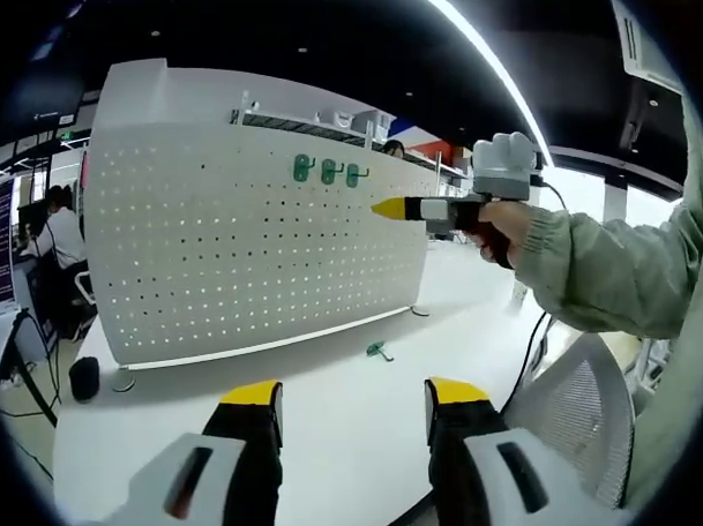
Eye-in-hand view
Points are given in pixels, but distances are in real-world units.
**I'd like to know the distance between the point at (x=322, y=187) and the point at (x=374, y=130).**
283.5 cm

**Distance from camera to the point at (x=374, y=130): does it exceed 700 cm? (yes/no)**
no

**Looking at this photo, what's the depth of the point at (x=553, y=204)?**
391.9 cm

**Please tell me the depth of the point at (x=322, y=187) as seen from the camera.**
39.4 cm

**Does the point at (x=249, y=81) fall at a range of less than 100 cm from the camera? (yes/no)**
no

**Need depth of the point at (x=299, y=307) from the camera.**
43.1 cm

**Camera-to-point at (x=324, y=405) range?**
29.8 cm

